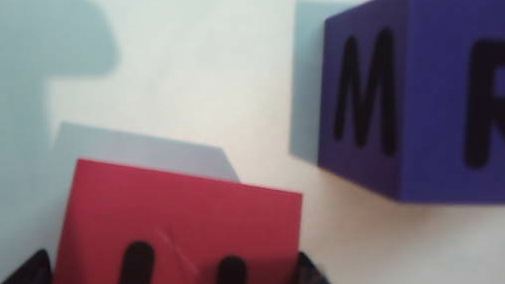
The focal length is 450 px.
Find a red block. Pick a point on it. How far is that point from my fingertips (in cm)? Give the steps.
Where the fingertips would meet: at (170, 269), depth ≈ 9.5 cm
Red block: at (199, 221), depth ≈ 9.8 cm
Forward = object depth − fingertip depth = 9.8 − 9.5 = 0.3 cm
Right of the fingertips ≈ 0.6 cm
Down from the fingertips ≈ -0.9 cm
Straight-line distance = √(forward² + right² + down²) = √(0.3² + 0.6² + (-0.9)²) = 1.1 cm
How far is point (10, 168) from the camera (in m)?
0.140
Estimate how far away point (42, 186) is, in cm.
14.1
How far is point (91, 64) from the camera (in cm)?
14.3
